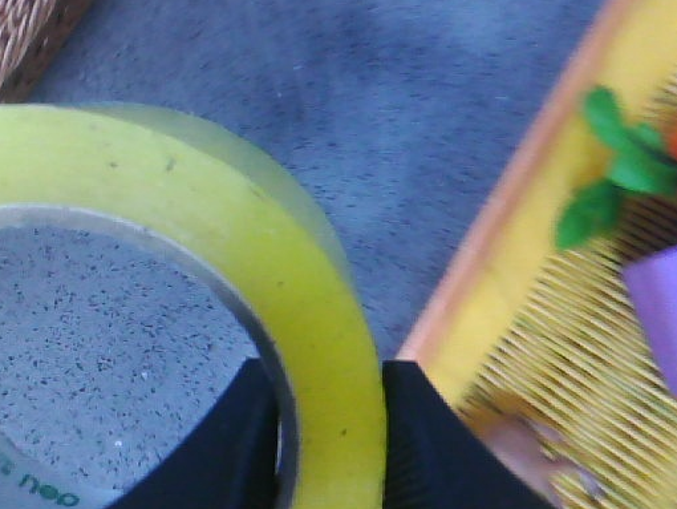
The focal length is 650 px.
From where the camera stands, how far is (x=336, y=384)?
9.6cm

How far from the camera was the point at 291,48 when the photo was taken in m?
0.35

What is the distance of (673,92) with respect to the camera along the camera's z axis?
0.980 feet

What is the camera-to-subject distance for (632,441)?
0.30 meters

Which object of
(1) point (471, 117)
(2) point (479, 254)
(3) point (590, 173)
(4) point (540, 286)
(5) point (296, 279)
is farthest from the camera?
(1) point (471, 117)

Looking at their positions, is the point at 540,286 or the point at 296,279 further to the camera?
the point at 540,286

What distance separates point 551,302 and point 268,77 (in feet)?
0.60

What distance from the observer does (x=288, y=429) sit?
96 millimetres

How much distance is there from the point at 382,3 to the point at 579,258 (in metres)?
0.17

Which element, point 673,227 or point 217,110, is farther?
point 217,110

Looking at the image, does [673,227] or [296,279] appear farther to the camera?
[673,227]

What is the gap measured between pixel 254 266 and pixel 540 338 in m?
0.24

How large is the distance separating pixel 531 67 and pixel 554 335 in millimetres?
136

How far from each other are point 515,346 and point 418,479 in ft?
0.78

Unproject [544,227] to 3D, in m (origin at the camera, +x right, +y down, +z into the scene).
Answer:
(0.086, -0.011, 0.274)

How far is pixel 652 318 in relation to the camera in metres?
0.29

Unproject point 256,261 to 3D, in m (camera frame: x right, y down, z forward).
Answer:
(-0.011, 0.001, 0.090)

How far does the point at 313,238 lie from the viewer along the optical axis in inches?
3.68

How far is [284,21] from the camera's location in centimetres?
35.0

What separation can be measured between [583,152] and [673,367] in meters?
0.10

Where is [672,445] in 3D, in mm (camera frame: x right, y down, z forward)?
(148, 85, 295)

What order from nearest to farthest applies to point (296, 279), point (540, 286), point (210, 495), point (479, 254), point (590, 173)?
point (210, 495) → point (296, 279) → point (479, 254) → point (590, 173) → point (540, 286)

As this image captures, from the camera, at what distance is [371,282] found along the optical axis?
1.065 ft
